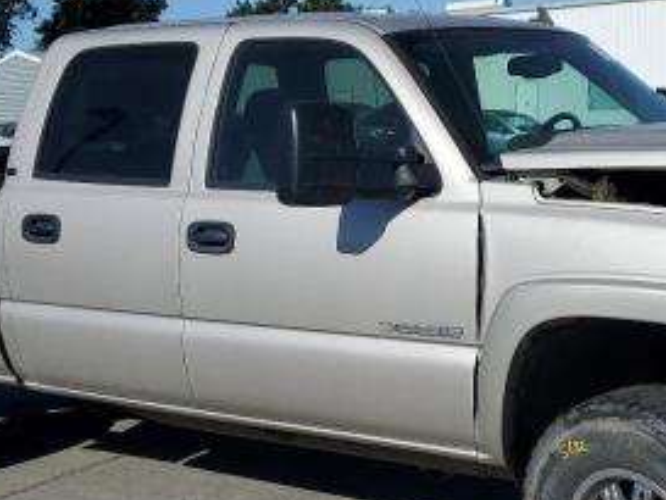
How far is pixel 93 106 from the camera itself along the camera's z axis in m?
5.19

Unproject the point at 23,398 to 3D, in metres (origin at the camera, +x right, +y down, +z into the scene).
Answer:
(-1.88, 0.91, 7.84)

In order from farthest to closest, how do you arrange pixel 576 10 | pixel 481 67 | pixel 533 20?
1. pixel 576 10
2. pixel 533 20
3. pixel 481 67

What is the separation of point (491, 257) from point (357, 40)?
1.03m

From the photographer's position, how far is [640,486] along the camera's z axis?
3577mm

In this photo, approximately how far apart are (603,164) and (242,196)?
141cm

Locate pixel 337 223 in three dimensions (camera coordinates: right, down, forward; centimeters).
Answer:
(2, -9, 422)

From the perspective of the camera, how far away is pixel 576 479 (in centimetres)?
368

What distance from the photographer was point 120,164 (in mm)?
4996

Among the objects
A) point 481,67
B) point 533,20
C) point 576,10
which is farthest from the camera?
point 576,10

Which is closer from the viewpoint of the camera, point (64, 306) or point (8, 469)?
point (64, 306)

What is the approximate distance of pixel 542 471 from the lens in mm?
3764

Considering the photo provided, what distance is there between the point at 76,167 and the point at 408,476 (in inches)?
80.0

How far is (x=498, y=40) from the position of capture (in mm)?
4772

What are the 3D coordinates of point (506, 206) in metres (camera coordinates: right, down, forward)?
(0.53, -0.13, 3.84)

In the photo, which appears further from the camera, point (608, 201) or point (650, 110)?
point (650, 110)

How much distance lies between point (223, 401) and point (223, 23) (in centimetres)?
144

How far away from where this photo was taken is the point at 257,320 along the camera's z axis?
446cm

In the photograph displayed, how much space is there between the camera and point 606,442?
3571mm

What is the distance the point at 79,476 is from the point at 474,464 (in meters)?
2.64

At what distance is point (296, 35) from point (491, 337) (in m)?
1.45

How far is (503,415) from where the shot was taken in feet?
12.7

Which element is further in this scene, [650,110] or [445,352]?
[650,110]
